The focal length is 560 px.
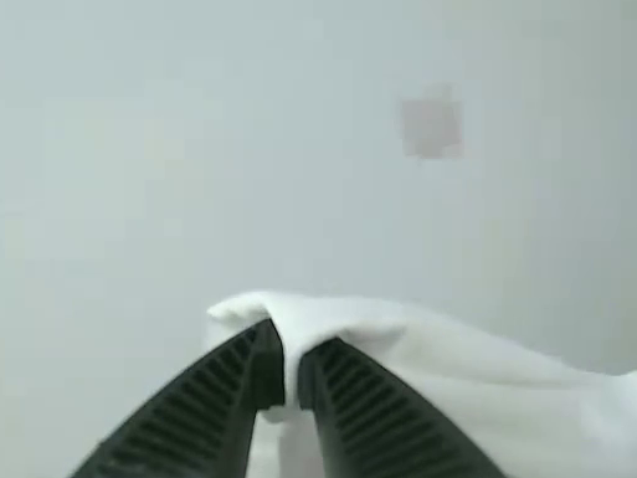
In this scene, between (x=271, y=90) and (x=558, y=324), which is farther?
(x=558, y=324)

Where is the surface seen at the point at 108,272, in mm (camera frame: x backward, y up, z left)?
(-523, -31, 195)

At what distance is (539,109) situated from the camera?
0.561 meters

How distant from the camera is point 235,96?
1.720 feet

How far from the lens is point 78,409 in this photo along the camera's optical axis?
1.754 feet

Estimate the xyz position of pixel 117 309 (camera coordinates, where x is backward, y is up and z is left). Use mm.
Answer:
(-529, -67, 189)

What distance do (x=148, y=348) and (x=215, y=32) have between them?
0.302m

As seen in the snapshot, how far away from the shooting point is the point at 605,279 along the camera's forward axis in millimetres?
596

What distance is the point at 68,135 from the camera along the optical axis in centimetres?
50.3

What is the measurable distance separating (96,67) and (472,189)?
1.223ft

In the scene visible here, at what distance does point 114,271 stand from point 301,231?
178 millimetres

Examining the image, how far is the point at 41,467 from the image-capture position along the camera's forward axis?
0.536m

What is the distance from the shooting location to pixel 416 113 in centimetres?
54.9

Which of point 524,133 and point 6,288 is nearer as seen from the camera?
point 6,288

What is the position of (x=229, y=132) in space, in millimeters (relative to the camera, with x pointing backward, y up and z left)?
(-529, 101, 84)

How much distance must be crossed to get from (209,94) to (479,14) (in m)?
0.270

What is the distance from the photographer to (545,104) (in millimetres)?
561

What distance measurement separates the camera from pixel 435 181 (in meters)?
0.560

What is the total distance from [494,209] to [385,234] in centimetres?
11.6

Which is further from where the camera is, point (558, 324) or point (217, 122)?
point (558, 324)

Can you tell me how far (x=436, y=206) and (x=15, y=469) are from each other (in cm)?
47.8
